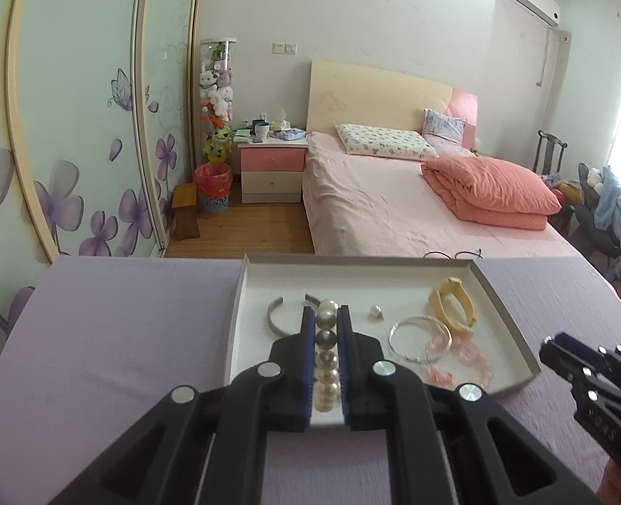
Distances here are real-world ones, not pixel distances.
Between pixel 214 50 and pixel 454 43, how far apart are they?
1891 millimetres

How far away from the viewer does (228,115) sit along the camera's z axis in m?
1.75

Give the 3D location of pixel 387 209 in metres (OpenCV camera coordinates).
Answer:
(0.333, -0.188, 1.177)

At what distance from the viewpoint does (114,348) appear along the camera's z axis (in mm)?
245

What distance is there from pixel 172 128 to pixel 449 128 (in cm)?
203.8

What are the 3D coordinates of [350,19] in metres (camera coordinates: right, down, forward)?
(0.269, -1.701, 1.517)

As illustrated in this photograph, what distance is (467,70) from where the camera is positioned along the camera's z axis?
1.77m

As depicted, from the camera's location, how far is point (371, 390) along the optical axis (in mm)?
72

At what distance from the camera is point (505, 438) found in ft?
0.15

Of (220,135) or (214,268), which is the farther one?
(220,135)

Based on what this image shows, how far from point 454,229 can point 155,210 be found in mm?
1496

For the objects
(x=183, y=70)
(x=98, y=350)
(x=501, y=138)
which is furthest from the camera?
(x=501, y=138)

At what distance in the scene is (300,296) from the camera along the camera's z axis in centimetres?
33.5

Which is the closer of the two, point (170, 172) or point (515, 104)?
point (170, 172)

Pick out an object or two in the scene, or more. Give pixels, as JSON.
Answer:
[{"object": "pink bead bracelet", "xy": [462, 359]}]

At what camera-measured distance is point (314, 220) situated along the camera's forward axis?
148.7 centimetres

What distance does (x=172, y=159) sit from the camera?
1558 millimetres

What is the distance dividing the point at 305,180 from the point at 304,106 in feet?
2.07
